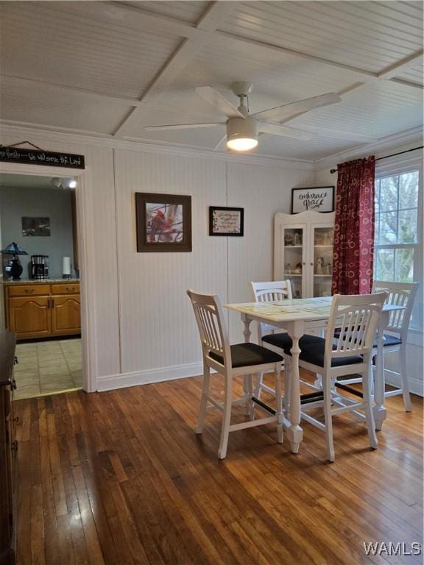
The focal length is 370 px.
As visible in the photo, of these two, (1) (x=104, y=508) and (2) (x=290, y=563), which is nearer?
(2) (x=290, y=563)

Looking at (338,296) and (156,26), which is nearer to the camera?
(156,26)

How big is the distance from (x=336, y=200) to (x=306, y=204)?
1.36ft

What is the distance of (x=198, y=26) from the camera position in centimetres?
167

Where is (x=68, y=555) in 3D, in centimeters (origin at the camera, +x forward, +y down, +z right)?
(157, 117, -62)

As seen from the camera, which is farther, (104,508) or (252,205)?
(252,205)

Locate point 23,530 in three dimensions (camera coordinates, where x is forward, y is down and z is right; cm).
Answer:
(172, 116, -88)

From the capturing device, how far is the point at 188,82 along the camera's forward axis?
2.26 metres

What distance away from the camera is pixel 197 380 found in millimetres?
3750

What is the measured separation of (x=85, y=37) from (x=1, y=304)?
13.9 feet

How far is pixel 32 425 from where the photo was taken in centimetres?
279

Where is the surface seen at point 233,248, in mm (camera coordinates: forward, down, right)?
(4062, -379, 240)

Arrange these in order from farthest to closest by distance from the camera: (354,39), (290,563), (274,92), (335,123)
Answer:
(335,123), (274,92), (354,39), (290,563)

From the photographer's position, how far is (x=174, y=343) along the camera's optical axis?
12.5ft

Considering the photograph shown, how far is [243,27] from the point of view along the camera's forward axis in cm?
171

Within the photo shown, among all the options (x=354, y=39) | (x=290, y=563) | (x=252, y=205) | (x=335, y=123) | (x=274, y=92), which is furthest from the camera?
(x=252, y=205)

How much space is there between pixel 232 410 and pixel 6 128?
2928mm

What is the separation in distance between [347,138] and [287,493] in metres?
3.07

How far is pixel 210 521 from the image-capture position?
176cm

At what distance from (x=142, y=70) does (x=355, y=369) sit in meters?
2.24

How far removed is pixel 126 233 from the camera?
11.5 feet

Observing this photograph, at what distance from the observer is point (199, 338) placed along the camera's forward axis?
3916 millimetres

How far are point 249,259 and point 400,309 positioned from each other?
174 centimetres
